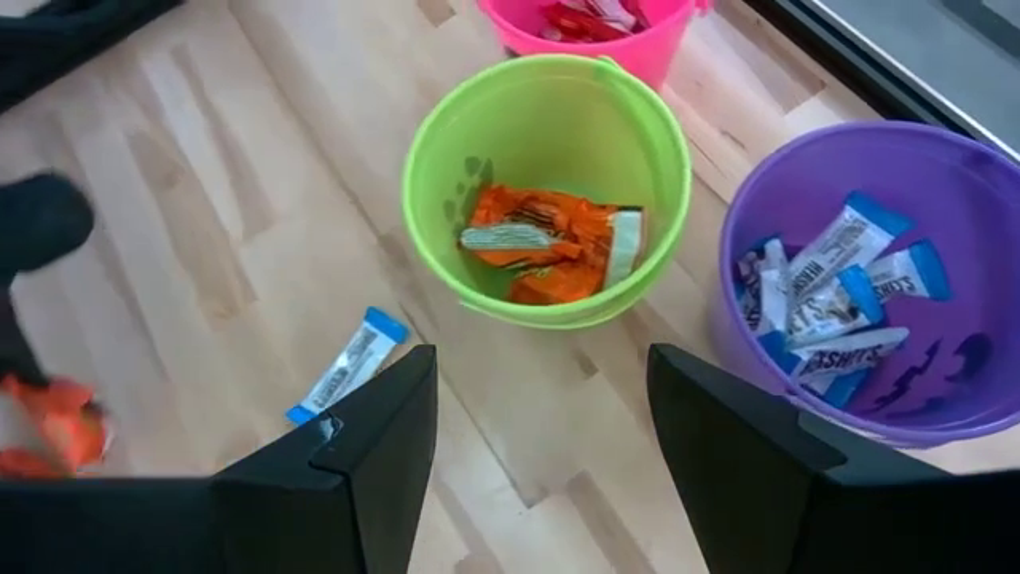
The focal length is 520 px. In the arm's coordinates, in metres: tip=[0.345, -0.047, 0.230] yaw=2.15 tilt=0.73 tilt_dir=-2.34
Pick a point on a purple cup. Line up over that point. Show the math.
Purple cup: at (936, 397)
Where the gripper would land: (597, 439)
Offset right in the image ≈ 0.166 m
Offset up in the image ≈ 0.013 m
Image right, in the arm's axes = (cos(yaw), sin(yaw)) = (cos(2.15), sin(2.15)) = (-0.547, 0.837)
Image up, in the arm's axes = (-sin(yaw), cos(yaw)) = (-0.837, -0.547)
Move = offset right × image right + offset up × image up = 0.166 × (-0.547, 0.837) + 0.013 × (-0.837, -0.547) = (-0.102, 0.132) m
Goal = tip + move = (0.345, -0.047) + (-0.102, 0.132) = (0.243, 0.085) m
Length of the move = √((-0.102)² + 0.132²) = 0.167 m
Lined up already (within 0.02 m)? 0.167 ≥ 0.02, so no
